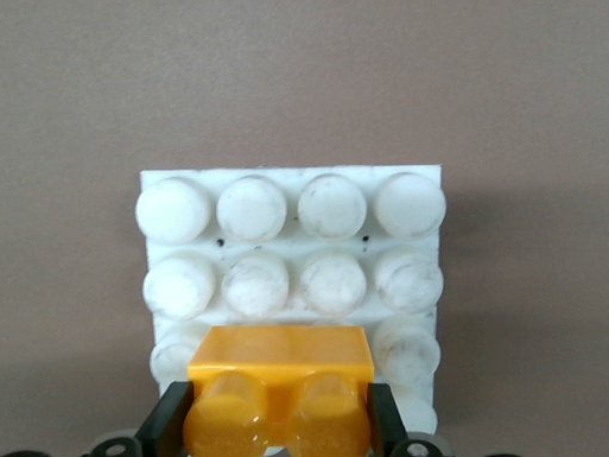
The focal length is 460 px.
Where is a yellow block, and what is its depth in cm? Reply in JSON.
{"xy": [274, 386], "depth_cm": 15.2}
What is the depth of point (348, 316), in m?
0.201
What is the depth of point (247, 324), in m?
0.199
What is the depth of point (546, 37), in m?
0.195
